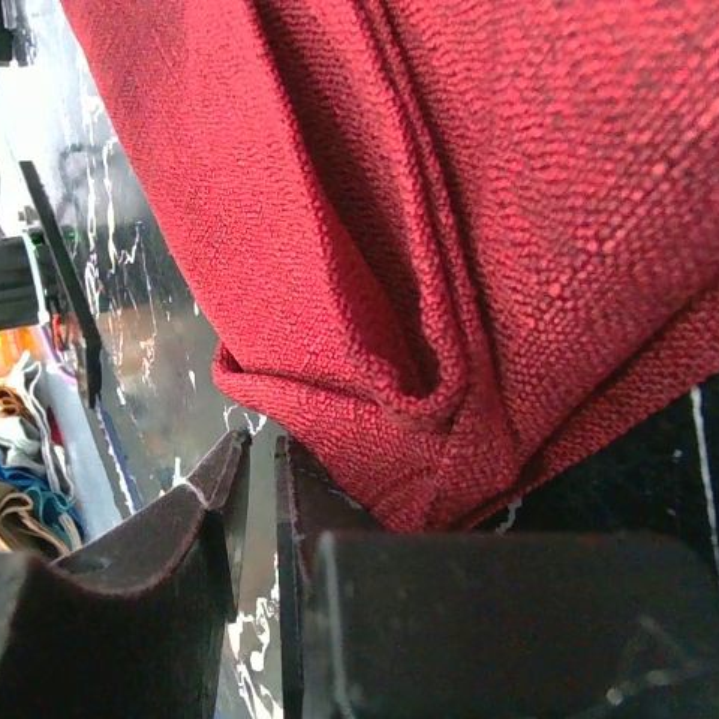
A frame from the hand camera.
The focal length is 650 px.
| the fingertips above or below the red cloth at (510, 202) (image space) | below |
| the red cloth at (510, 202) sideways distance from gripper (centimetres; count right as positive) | 3 |
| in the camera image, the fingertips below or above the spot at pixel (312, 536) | above |
